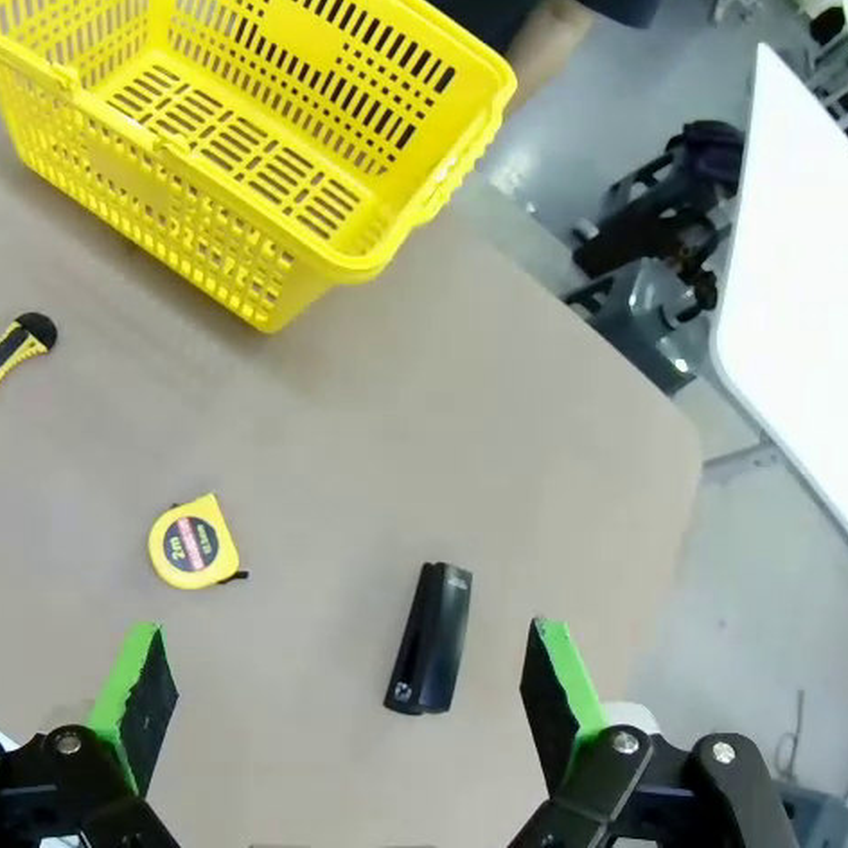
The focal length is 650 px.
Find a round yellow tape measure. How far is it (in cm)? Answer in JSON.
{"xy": [193, 552], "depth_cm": 41.4}
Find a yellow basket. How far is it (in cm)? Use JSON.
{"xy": [265, 133], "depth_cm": 51.3}
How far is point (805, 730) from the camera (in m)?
1.67
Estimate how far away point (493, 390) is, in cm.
51.6
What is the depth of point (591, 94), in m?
2.08
